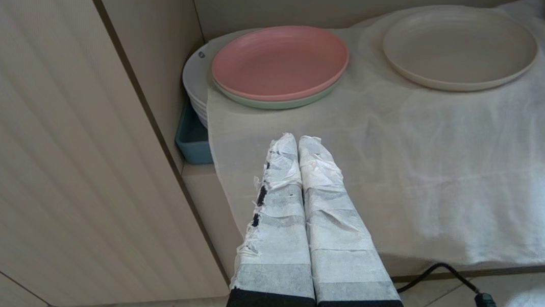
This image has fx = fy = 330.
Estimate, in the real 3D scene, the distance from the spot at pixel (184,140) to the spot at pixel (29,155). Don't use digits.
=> one hundred eighty-three millimetres
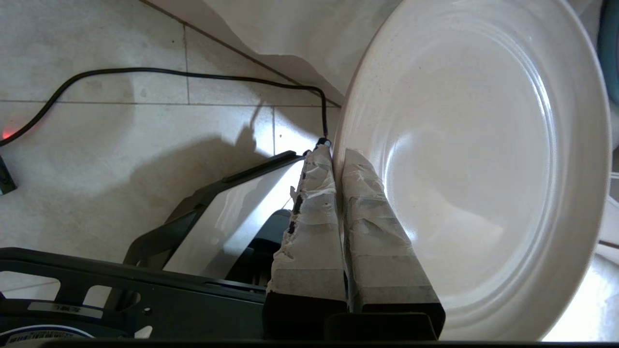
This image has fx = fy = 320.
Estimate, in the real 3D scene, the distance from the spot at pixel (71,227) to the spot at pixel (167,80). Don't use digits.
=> three hundred thirty-two millimetres
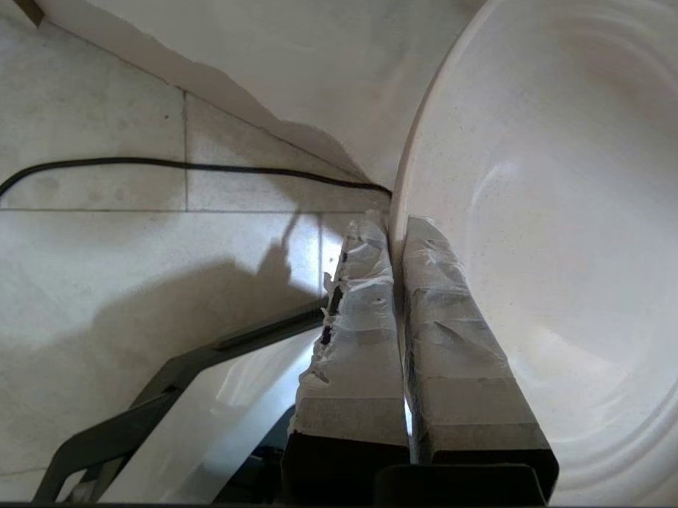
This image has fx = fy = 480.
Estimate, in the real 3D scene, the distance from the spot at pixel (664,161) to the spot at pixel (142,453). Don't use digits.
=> four hundred forty-six millimetres
